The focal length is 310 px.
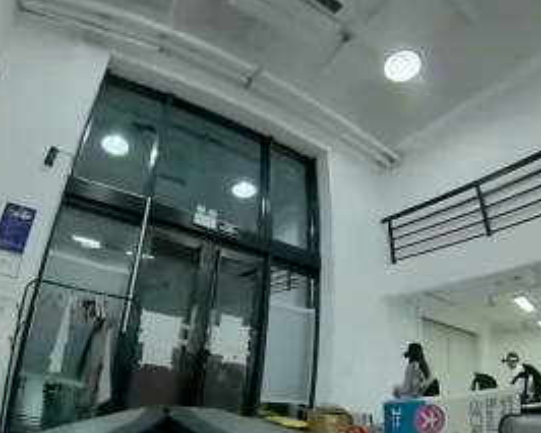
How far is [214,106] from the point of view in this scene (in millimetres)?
4210

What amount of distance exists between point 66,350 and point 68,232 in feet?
3.746

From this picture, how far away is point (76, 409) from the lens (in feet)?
6.453

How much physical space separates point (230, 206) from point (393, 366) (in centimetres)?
325.3

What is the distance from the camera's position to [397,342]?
4.468m

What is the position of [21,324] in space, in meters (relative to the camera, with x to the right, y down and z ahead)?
(-1.930, 0.840, 1.787)

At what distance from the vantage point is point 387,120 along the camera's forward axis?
566.4cm

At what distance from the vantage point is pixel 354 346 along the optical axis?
3856 mm

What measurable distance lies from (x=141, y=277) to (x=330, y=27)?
381.4 centimetres

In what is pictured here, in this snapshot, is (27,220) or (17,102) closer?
(27,220)

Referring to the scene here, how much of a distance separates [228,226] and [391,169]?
337.0cm

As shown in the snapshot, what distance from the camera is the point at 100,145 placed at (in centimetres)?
307.3

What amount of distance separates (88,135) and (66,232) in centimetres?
123.6

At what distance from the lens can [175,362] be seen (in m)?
2.718

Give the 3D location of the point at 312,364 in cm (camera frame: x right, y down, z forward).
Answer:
(60.4, 183.9, 373.5)

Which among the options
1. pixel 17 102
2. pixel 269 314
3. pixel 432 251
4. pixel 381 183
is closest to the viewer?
pixel 17 102

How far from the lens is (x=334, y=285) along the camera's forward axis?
4000 millimetres

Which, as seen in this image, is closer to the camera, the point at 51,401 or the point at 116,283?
the point at 51,401

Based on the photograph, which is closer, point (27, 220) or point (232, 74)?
point (27, 220)

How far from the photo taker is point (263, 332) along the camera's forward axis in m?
3.461

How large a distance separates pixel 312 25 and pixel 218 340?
3.982 metres

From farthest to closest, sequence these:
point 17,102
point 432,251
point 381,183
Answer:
1. point 381,183
2. point 432,251
3. point 17,102

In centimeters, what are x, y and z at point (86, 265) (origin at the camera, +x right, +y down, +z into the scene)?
(-170.2, 43.7, 249.3)
